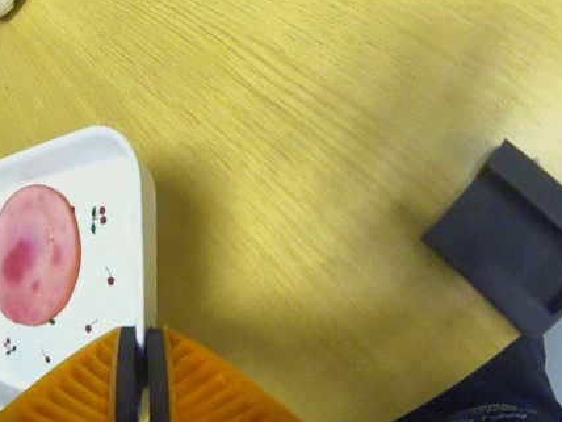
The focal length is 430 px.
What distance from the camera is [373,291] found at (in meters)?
0.20

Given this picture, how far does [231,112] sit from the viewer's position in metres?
0.24

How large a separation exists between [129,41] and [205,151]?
0.13 meters

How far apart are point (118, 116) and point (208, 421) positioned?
24.8 cm

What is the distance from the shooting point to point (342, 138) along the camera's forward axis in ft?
0.70

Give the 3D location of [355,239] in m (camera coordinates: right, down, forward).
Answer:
(0.037, 0.016, 0.209)

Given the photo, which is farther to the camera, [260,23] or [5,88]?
[5,88]

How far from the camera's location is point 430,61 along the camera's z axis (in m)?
0.20

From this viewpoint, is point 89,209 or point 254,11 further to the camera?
point 254,11

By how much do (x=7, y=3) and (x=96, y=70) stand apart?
0.611ft

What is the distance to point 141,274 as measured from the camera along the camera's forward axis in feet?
0.48

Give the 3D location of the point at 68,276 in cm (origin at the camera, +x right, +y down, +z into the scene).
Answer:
(-9.3, 3.7, 17.6)

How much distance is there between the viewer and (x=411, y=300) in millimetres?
196

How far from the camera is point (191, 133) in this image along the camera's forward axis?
252 mm

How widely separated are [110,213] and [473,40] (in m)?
0.20

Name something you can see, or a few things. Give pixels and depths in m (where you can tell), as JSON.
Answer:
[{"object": "counter", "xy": [322, 62], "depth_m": 0.219}, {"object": "pink food slice", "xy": [32, 253]}]

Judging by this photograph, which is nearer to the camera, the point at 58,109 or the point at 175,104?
the point at 175,104

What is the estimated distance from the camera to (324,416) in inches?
8.15
